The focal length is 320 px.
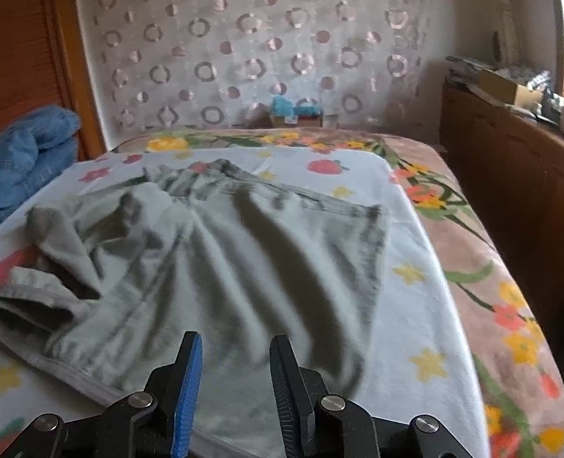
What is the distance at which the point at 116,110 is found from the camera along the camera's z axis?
2020mm

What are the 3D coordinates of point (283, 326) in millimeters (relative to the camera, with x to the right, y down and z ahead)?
(2, 58, 182)

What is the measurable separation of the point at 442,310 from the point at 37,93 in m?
1.420

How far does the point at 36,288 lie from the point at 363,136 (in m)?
1.417

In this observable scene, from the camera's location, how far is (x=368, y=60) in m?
1.755

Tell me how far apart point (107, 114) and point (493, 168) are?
2.549 m

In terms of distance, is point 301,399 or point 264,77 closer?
point 301,399

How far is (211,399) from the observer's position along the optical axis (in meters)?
0.140

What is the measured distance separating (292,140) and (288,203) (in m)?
1.080

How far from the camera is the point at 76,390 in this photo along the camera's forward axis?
139 mm

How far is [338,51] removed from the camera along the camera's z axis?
1765 mm

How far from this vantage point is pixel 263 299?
20.2 centimetres

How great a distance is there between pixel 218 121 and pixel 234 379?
2.132 meters

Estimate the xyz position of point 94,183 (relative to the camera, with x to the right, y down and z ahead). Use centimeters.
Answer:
(-26.4, -7.2, 39.2)

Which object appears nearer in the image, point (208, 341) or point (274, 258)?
point (208, 341)

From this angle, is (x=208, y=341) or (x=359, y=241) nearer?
(x=208, y=341)

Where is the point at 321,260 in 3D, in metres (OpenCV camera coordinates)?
(0.029, 0.022, 0.229)

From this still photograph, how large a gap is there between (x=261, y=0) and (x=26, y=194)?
1878 mm

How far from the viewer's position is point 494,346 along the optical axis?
44.0cm

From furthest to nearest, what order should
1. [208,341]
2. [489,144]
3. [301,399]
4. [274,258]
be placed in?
[489,144], [274,258], [208,341], [301,399]

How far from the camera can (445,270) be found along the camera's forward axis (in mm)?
614

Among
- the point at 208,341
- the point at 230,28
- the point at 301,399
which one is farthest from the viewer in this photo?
the point at 230,28

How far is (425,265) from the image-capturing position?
0.768ft
